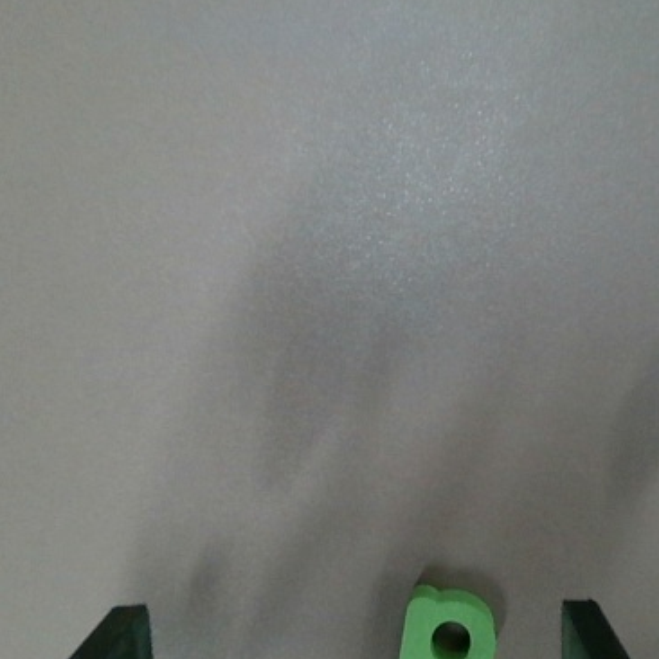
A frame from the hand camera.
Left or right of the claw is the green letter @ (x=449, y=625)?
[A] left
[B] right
B
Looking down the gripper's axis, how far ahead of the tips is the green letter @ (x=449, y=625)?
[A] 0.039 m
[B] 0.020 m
B
